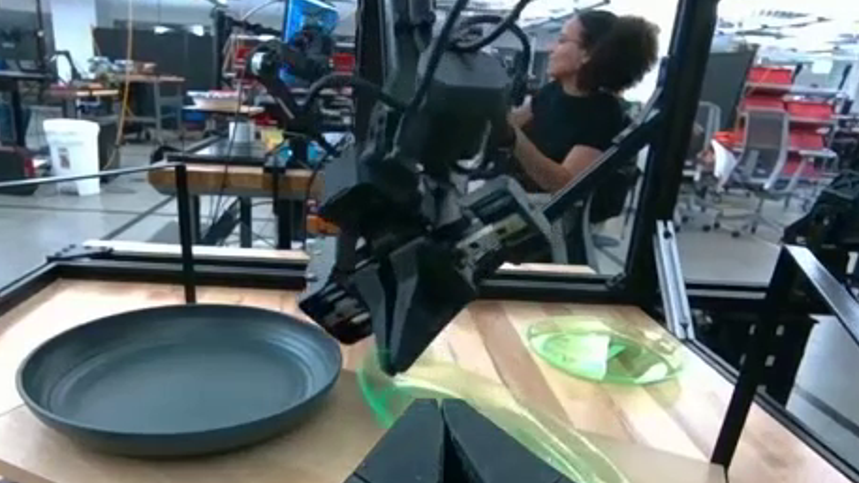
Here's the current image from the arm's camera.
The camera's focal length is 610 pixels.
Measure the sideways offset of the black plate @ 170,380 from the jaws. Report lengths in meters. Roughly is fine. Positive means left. 0.16
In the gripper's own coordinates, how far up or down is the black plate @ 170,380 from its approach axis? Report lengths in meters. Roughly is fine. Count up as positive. -0.13
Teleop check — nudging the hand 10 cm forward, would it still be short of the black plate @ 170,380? Yes.
